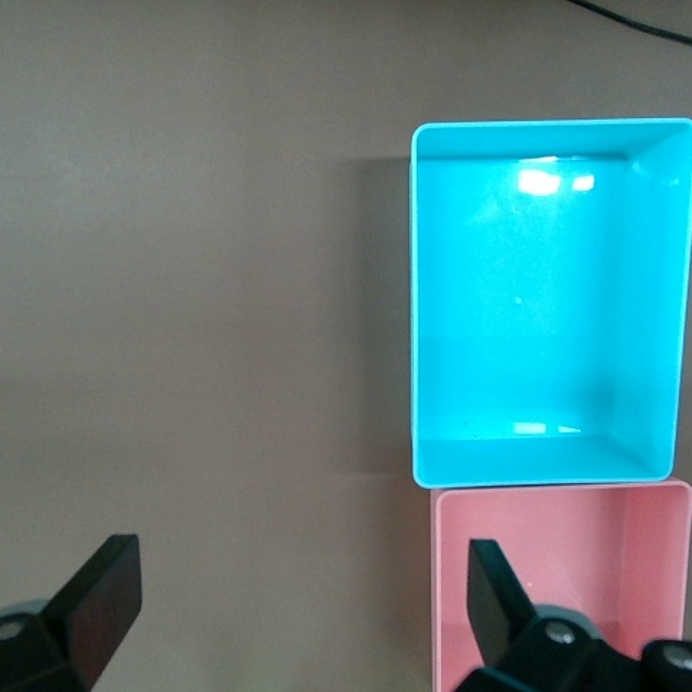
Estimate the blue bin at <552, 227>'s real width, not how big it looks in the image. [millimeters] 249 mm.
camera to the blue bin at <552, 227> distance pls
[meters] 0.57 m.
